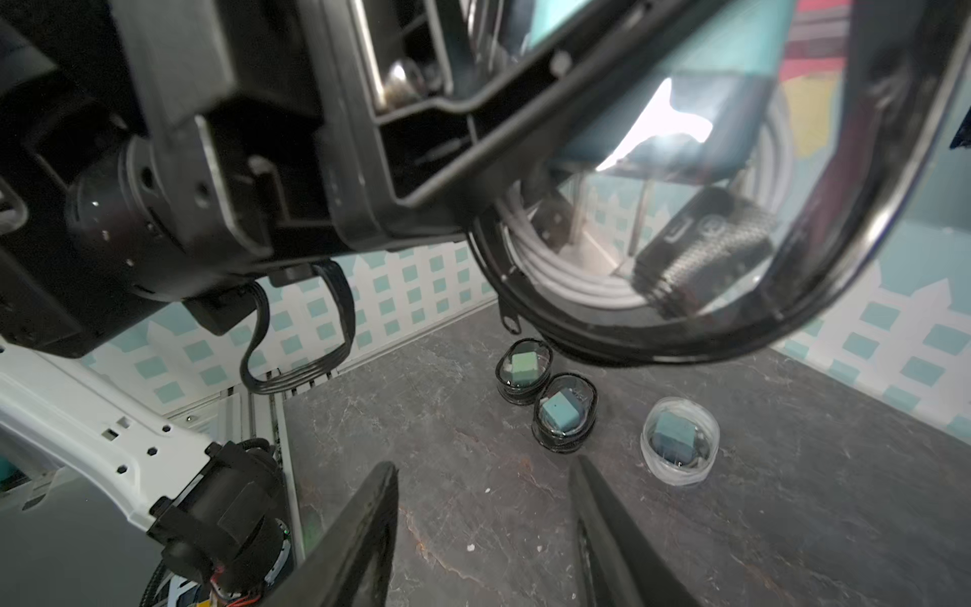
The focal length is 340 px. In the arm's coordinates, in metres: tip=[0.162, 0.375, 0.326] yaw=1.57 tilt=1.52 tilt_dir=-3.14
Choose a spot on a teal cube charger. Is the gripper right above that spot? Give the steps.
Teal cube charger: at (557, 410)
Where the gripper would land: (479, 487)
Gap right in the picture ≈ 0.083 m
Gap up in the picture ≈ 0.272 m
Picture right, in the arm's axes = (cos(yaw), sin(yaw)) = (cos(1.57), sin(1.57)) = (0.001, 1.000)
Picture up, in the arm's axes = (-sin(yaw), cos(yaw)) = (-1.000, 0.001)
Move = gap right × picture right + gap up × picture up = 0.083 × (0.001, 1.000) + 0.272 × (-1.000, 0.001) = (-0.272, 0.083) m
Target = tip + move = (0.162, 0.375) + (-0.272, 0.083) = (-0.110, 0.458) m
Length of the move = √((-0.272)² + 0.083²) = 0.284 m
Lined up (within 0.02 m)? 0.284 ≥ 0.02, so no
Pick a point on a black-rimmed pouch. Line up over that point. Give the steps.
Black-rimmed pouch: at (524, 371)
Where the gripper would land: (479, 487)
Gap right in the picture ≈ 0.046 m
Gap up in the picture ≈ 0.340 m
Picture right, in the arm's axes = (cos(yaw), sin(yaw)) = (cos(1.57), sin(1.57)) = (0.001, 1.000)
Picture up, in the arm's axes = (-sin(yaw), cos(yaw)) = (-1.000, 0.001)
Move = gap right × picture right + gap up × picture up = 0.046 × (0.001, 1.000) + 0.340 × (-1.000, 0.001) = (-0.340, 0.046) m
Target = tip + move = (0.162, 0.375) + (-0.340, 0.046) = (-0.178, 0.421) m
Length of the move = √((-0.340)² + 0.046²) = 0.343 m
Already lined up (within 0.02 m)? 0.343 ≥ 0.02, so no
